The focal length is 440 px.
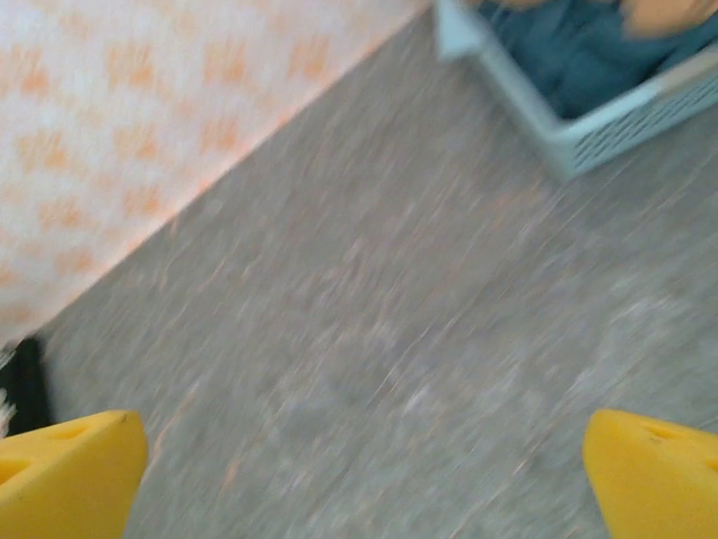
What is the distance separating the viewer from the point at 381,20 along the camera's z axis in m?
0.499

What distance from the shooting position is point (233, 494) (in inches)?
16.69

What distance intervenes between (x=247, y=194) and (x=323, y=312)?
19.6 cm

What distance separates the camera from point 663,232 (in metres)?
0.318

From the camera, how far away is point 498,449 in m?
0.328

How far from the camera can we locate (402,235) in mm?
420

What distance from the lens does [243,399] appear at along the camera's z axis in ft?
1.480

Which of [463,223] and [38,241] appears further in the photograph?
[38,241]

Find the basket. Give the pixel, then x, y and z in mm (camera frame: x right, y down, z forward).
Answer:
(606,133), at (175, -96, 307)

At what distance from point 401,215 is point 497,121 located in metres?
0.124

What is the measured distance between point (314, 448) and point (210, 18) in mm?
425

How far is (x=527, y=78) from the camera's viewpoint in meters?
0.339

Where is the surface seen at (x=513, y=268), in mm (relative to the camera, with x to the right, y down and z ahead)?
(127, -1, 362)

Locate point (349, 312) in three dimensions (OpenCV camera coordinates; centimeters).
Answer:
(-0.9, 4.1, 42.2)

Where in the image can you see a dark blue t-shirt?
(584, 54)

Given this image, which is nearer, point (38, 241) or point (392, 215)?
point (392, 215)

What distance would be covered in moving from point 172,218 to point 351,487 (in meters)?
0.419

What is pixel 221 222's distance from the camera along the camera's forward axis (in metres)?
0.546

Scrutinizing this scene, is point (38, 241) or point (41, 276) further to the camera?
point (41, 276)
